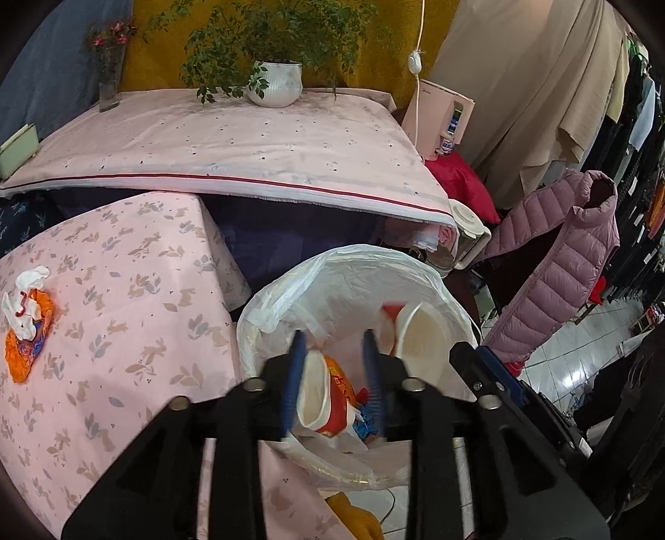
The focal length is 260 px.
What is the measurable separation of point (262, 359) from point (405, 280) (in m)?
0.197

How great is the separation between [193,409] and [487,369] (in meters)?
0.152

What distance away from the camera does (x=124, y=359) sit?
175 millimetres

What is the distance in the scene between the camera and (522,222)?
63.9cm

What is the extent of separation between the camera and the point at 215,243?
0.453 metres

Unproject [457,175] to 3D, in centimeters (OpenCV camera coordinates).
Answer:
(39.3, -29.8, 70.4)

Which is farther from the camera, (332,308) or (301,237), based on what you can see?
(301,237)

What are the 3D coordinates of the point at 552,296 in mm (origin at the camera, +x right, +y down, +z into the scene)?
(584, 73, 493)

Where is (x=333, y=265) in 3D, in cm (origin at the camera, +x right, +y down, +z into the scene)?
(0.0, -0.5, 29.3)

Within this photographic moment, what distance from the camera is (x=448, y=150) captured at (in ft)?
2.584

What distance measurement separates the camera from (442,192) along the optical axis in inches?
16.97

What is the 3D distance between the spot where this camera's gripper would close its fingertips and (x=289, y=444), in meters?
0.106

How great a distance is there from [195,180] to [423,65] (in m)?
0.787

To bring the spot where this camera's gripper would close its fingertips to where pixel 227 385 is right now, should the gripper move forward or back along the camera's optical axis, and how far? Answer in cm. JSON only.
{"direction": "forward", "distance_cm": 6.1}

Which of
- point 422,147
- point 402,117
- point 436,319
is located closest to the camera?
point 436,319

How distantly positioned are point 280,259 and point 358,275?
0.427 meters

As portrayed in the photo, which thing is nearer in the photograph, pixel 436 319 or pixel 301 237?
pixel 436 319

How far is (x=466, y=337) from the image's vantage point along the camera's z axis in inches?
10.29

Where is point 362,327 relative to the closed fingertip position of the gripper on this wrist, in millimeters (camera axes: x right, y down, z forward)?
(47, 56, 266)

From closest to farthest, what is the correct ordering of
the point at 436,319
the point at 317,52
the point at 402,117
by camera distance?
1. the point at 436,319
2. the point at 317,52
3. the point at 402,117

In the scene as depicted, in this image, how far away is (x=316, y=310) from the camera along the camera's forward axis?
340mm

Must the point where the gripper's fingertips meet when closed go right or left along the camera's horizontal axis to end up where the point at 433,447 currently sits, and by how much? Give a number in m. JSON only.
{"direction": "right", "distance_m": 0.027}

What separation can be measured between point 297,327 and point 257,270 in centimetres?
43.8

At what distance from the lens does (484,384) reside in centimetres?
11.6

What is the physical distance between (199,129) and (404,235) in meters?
0.498

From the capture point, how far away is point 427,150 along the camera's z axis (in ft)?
2.270

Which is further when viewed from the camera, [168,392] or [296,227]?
[296,227]
